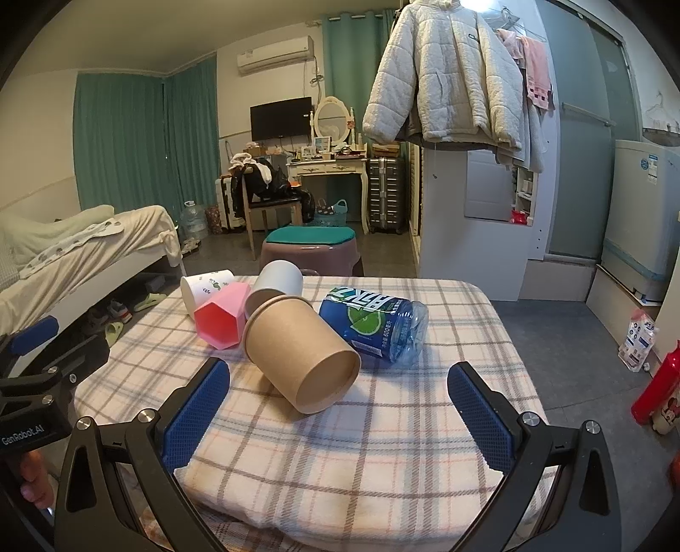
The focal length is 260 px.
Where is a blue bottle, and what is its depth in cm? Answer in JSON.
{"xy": [383, 326], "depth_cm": 25.0}
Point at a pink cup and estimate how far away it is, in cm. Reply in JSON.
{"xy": [220, 317], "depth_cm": 29.0}
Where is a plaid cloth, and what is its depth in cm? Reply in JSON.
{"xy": [383, 470], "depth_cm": 16.6}
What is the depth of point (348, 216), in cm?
250.5
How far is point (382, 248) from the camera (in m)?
2.067
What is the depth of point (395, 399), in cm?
23.2
